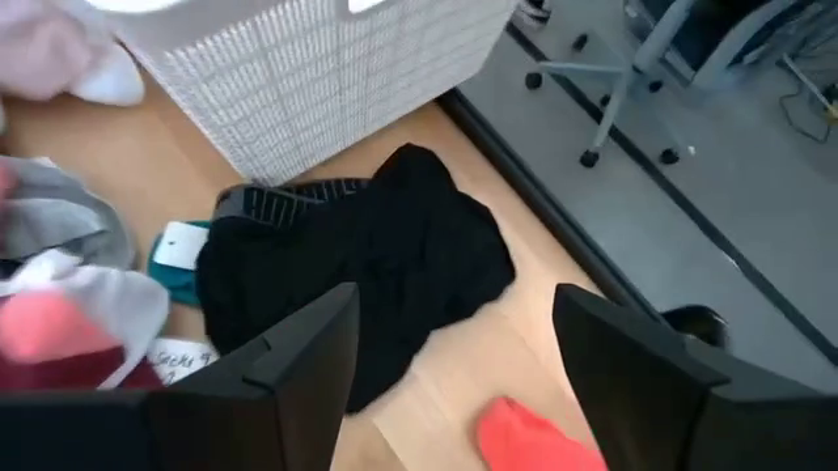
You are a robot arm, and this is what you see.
**Question:** I'm trying to aim at the red sock — tell me the sideways and up/down shift. Report lengths in mm.
**Answer:** Translate 69 millimetres to the right and 200 millimetres down.

**Question:** Measure how far the grey garment at column 56, row 216 is from the gripper's fingertips. Report lengths in mm.
**Answer:** Distance is 321 millimetres.

**Question:** Along the line the hand is pointing, how far ahead of the fingertips does the white garment at column 123, row 300 lie, in mm?
**Answer:** 130 millimetres along the approach axis.

**Question:** What lateral offset separates the white garment at column 123, row 300 from the gripper's fingertips, in mm?
**Answer:** Approximately 189 millimetres to the left.

**Question:** depth of the red sock
Report lengths in mm.
**Answer:** Close to 315 millimetres.

